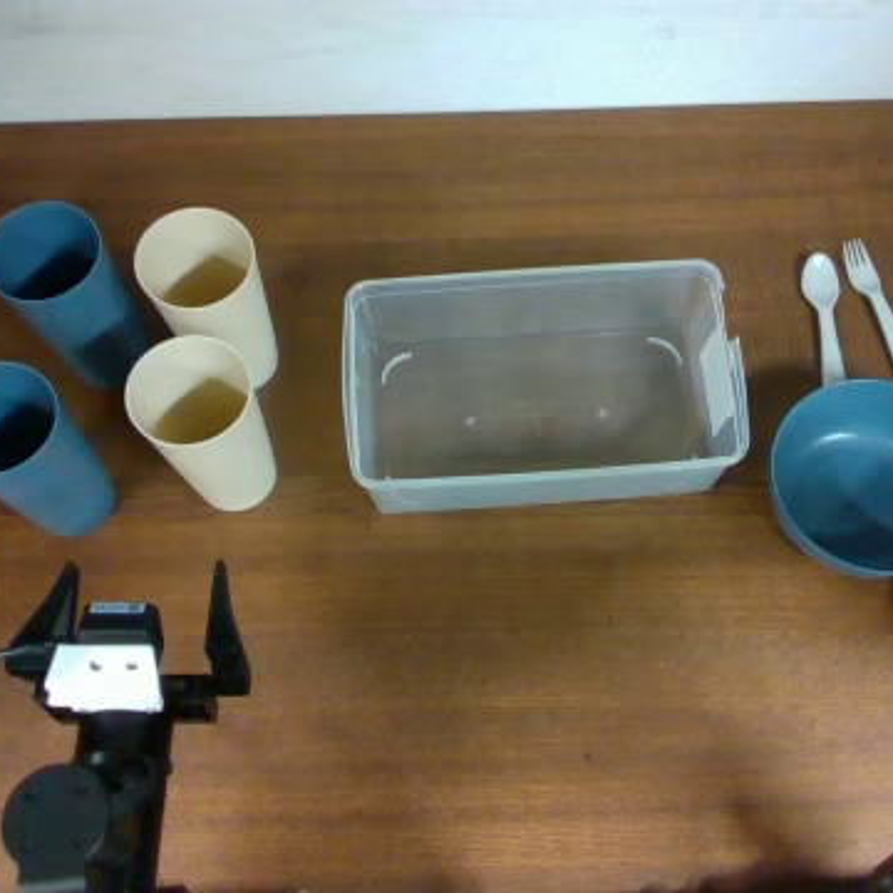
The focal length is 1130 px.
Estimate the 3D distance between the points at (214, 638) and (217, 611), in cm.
2.3
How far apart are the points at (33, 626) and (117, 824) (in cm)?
16.4
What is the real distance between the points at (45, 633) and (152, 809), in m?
0.13
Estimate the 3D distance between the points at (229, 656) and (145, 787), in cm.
9.1
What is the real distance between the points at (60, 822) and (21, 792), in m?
0.03
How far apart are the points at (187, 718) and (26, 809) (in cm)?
15.1
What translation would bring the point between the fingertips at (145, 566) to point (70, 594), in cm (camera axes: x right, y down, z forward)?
-4.8, 1.7, -0.7
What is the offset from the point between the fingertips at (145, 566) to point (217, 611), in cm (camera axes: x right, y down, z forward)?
5.7, 2.5, -3.7
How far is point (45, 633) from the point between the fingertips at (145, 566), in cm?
7.9
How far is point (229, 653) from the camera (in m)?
0.71
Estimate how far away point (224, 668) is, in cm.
72.1
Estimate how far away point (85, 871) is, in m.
0.58
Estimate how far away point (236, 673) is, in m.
0.72
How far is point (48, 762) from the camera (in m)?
0.60
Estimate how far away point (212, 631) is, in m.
0.71
